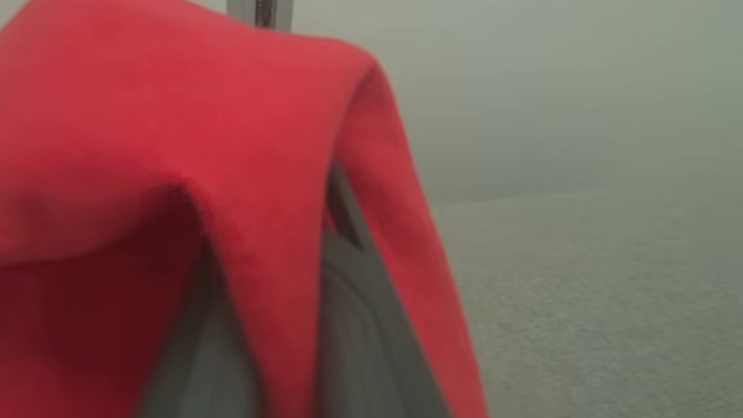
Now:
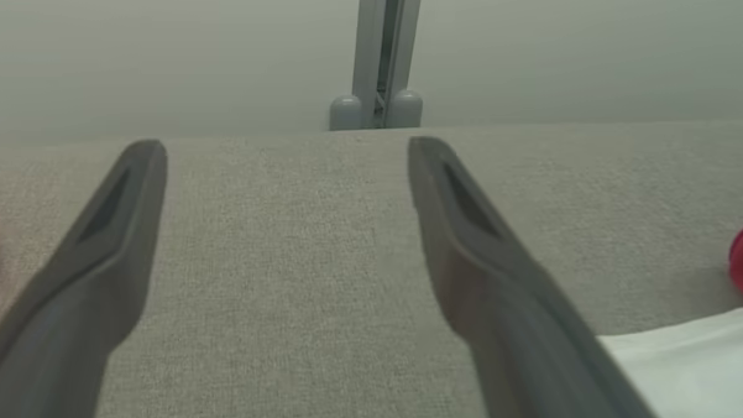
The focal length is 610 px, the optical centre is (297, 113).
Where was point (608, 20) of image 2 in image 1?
[465, 94]
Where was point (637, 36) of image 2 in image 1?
[492, 107]
